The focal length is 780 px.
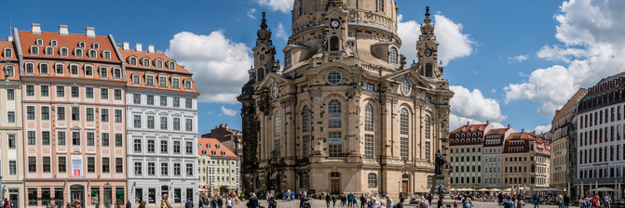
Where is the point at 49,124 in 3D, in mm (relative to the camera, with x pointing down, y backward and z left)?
(1972, -81960, 25729)

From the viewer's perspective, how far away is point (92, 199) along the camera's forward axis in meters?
83.3

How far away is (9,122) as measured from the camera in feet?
267

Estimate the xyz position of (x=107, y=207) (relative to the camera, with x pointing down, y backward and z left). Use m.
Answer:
(9.21, -73.30, 18.00)

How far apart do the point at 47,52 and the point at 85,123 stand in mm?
8063

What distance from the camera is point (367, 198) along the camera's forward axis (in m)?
71.4

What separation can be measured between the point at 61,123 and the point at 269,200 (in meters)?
46.8

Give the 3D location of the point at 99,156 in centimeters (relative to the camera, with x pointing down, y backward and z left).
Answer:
(526, -8345, 2137)

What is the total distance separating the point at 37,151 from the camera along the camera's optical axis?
268 ft

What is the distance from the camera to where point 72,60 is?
8279 centimetres

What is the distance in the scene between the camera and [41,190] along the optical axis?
81.6 meters

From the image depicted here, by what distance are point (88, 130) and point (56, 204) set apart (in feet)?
40.3

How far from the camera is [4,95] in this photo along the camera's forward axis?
266 feet

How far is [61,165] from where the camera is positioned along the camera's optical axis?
82099 mm

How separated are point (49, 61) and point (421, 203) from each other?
233 ft

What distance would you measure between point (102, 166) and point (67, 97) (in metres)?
7.92

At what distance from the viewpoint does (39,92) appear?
81.5 metres
